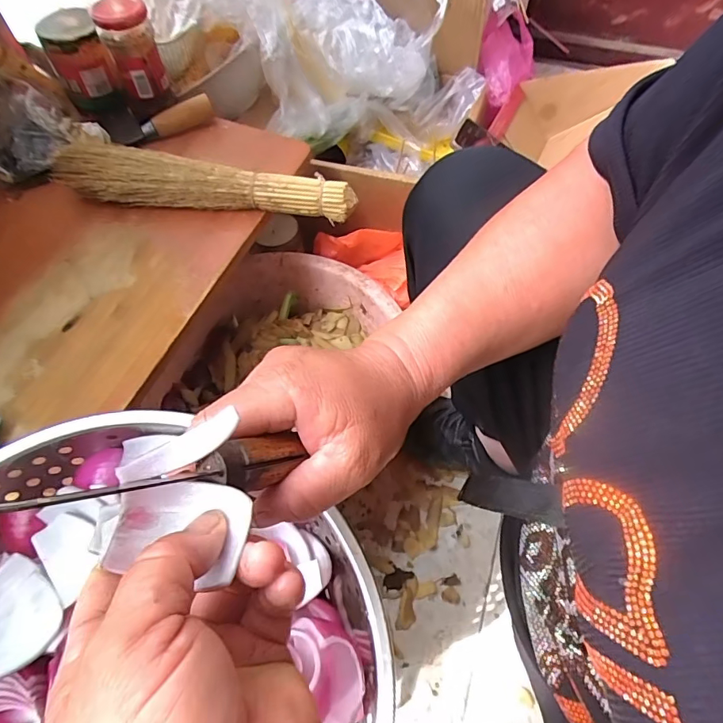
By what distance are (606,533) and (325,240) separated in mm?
635

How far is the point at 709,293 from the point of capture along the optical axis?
0.535ft

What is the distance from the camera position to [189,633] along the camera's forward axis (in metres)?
0.140

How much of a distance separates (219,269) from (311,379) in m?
0.362

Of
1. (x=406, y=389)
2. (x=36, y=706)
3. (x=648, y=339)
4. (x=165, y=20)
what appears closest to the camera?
(x=648, y=339)

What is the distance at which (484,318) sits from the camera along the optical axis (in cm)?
26.3

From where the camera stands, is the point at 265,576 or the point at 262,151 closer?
the point at 265,576

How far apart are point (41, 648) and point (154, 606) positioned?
24.0 centimetres

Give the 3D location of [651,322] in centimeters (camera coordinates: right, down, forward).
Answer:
(11.4, -1.5, 17.9)

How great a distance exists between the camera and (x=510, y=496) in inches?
10.99

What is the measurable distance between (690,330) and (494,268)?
0.122 m

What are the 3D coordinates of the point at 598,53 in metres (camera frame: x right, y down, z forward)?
(0.670, -0.869, 1.281)

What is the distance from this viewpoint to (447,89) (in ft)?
2.684

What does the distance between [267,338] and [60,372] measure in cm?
27.7

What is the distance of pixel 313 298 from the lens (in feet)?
2.355

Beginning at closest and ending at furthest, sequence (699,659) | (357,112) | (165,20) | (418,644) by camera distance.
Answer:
(699,659)
(418,644)
(165,20)
(357,112)

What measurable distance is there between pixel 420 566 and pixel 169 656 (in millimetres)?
528

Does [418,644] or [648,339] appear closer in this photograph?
[648,339]

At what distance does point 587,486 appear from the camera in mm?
189

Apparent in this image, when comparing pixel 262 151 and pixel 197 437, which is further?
pixel 262 151

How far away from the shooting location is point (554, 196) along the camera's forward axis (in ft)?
0.921

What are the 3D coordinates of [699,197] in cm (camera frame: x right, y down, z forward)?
(13.6, -6.6, 18.2)

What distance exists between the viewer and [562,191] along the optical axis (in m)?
0.280
